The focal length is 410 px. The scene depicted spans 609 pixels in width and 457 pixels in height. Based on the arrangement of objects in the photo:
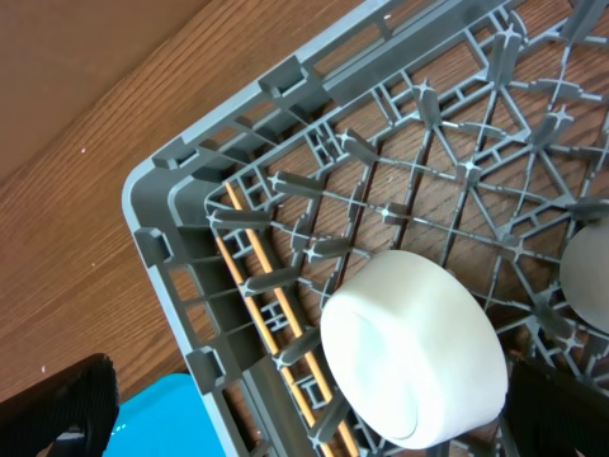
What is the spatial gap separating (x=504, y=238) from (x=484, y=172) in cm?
4.9

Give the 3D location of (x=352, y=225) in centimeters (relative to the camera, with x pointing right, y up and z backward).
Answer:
(3.9, 0.3, -33.2)

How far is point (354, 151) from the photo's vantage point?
11.45 inches

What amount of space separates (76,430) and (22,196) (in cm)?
49.9

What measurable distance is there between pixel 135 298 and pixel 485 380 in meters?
0.342

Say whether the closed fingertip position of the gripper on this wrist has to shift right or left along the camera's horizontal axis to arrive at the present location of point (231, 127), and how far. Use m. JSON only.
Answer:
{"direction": "left", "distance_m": 0.051}

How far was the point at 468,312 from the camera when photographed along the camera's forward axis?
211 millimetres

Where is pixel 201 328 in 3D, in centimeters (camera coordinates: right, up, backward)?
(-9.8, -9.5, -39.3)

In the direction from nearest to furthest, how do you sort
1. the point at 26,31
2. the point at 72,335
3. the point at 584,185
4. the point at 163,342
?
the point at 584,185 → the point at 26,31 → the point at 163,342 → the point at 72,335

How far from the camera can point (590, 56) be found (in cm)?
27.1

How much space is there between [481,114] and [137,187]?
0.254 m

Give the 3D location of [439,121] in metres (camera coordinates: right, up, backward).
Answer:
(0.099, 0.078, -0.298)

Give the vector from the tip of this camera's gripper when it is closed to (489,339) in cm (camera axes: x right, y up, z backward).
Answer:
(9.3, -2.2, -11.4)

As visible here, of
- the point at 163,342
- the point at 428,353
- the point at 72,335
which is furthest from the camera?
the point at 72,335

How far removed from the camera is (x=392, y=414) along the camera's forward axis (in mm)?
230

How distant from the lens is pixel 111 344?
435 millimetres

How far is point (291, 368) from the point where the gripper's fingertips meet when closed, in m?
0.259

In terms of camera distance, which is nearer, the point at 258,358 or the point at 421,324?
the point at 421,324

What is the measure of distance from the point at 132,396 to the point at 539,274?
1.291ft

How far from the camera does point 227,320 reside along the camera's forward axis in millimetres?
335

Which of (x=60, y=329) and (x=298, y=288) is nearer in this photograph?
(x=298, y=288)

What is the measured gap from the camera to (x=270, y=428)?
1.001 ft

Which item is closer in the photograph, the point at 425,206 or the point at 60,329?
the point at 425,206

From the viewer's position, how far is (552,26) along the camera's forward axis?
279 millimetres

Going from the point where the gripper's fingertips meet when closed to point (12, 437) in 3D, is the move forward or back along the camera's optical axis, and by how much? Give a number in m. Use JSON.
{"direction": "back", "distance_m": 0.031}

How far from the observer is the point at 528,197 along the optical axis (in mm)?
280

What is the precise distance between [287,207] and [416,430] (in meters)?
0.199
